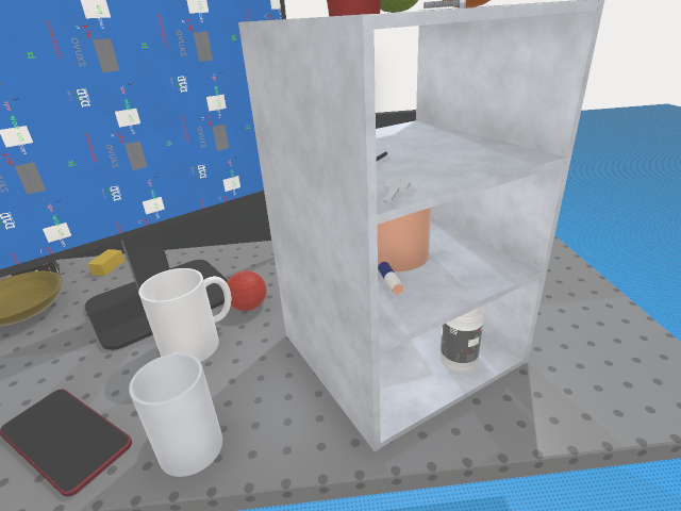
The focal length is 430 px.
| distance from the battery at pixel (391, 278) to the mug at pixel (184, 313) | 27.6 centimetres |
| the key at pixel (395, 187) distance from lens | 36.8 centimetres |
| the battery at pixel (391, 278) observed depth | 47.0 centimetres |
